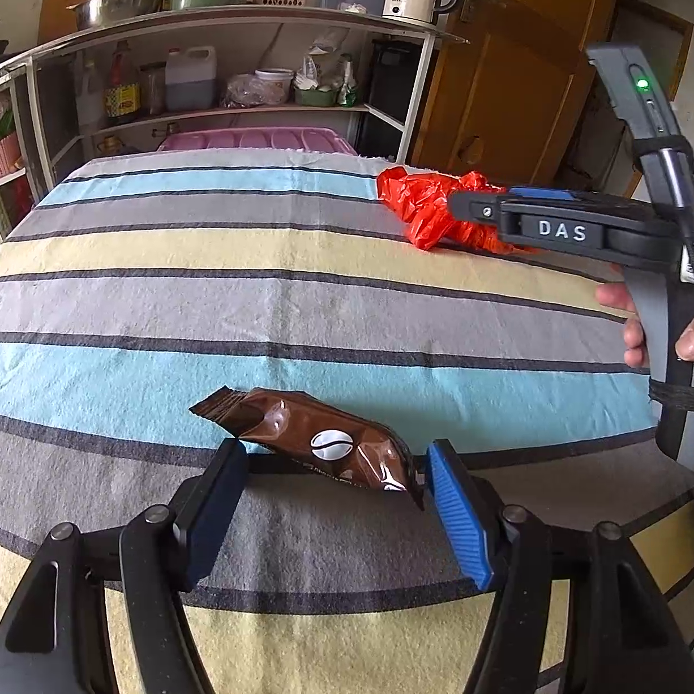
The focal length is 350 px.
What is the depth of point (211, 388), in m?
0.13
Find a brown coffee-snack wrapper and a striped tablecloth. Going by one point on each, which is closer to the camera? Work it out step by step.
Brown coffee-snack wrapper: at (321, 440), depth ≈ 11.1 cm
Striped tablecloth: at (230, 298), depth ≈ 16.7 cm
Depths: 11.1 < 16.7
Closer to the camera: brown coffee-snack wrapper
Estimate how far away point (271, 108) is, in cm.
87.2
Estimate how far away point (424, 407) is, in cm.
14.4
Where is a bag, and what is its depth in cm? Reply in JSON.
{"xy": [423, 208], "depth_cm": 22.0}
